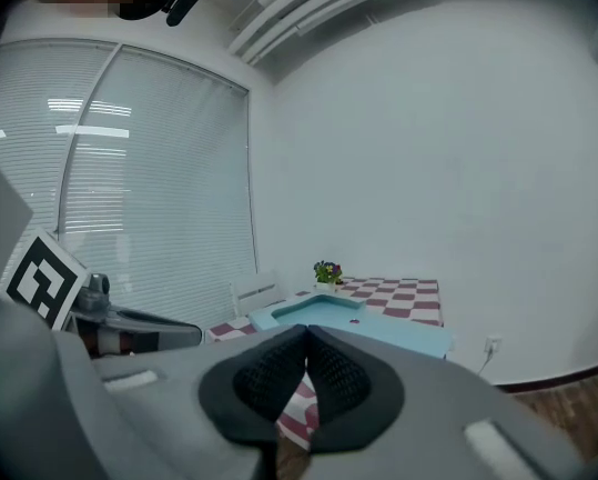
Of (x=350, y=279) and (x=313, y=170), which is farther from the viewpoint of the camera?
(x=313, y=170)

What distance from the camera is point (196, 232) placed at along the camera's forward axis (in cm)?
83.8

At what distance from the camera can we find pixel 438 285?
65.6 centimetres

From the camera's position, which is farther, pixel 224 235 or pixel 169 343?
pixel 224 235

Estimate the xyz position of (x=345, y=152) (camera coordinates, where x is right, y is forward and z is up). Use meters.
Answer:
(0.279, 0.936, 0.534)

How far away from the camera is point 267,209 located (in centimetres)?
121.0

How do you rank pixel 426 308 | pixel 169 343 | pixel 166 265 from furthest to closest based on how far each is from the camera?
1. pixel 166 265
2. pixel 426 308
3. pixel 169 343

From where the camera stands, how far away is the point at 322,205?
1075 millimetres

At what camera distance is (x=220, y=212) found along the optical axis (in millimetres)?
948

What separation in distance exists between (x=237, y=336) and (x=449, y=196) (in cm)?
102.2

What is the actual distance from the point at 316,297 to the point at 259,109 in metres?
1.48

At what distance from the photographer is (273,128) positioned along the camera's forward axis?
4.277 feet

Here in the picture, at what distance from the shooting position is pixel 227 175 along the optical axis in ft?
3.27

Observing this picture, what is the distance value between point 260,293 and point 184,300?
463 mm

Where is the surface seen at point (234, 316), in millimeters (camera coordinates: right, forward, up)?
(-400, 950, -466)

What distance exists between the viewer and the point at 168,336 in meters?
0.13

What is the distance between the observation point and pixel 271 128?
4.204 ft

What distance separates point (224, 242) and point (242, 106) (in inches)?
41.68

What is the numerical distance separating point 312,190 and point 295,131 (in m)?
0.52

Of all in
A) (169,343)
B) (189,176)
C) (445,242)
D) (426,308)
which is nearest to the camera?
(169,343)

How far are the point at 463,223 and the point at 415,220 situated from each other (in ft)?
0.76

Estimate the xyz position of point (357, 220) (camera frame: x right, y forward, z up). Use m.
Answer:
(0.338, 0.928, 0.113)

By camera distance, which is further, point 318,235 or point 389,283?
point 318,235
